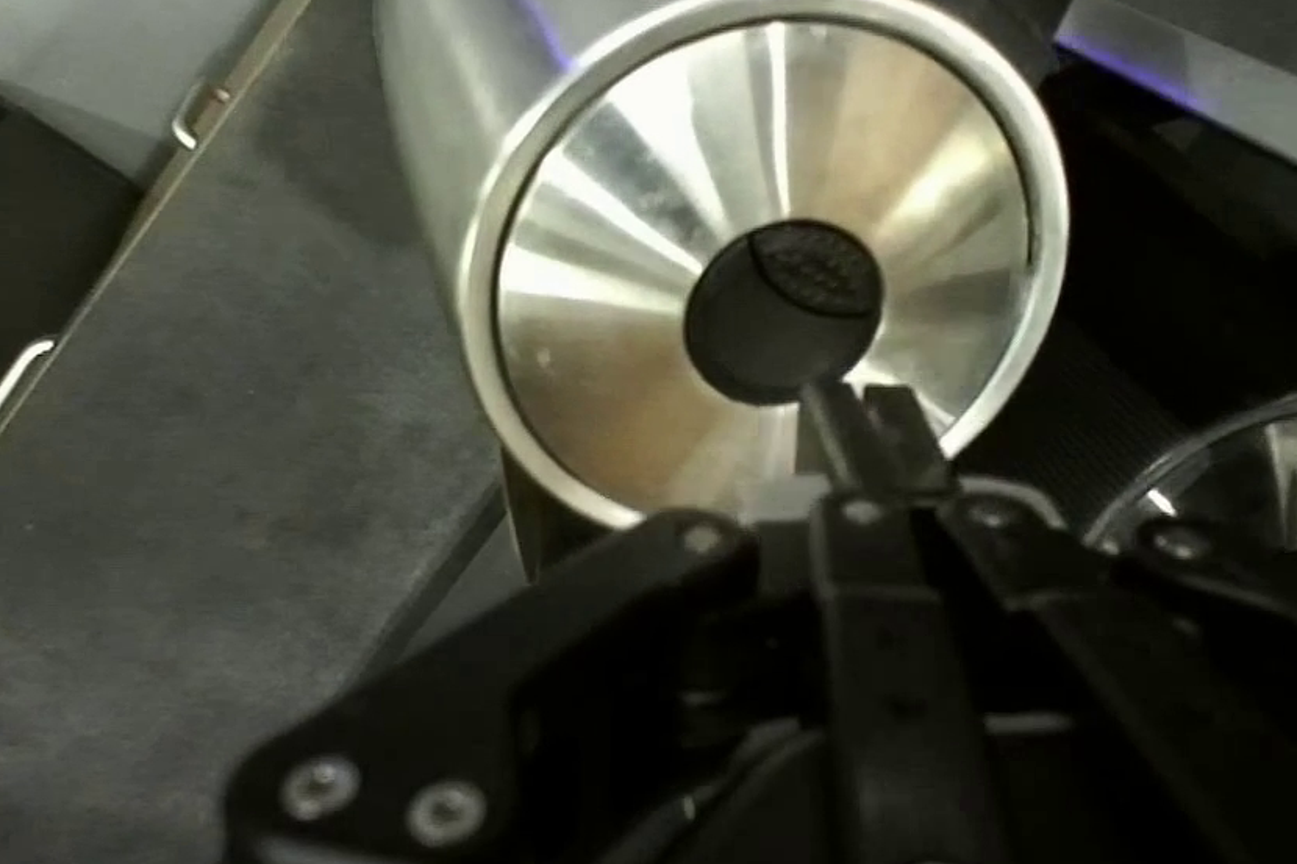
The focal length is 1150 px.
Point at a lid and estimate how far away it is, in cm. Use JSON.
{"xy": [774, 228], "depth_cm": 20.0}
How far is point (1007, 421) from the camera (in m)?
0.263
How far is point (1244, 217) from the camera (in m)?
0.244
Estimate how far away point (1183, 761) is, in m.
0.082
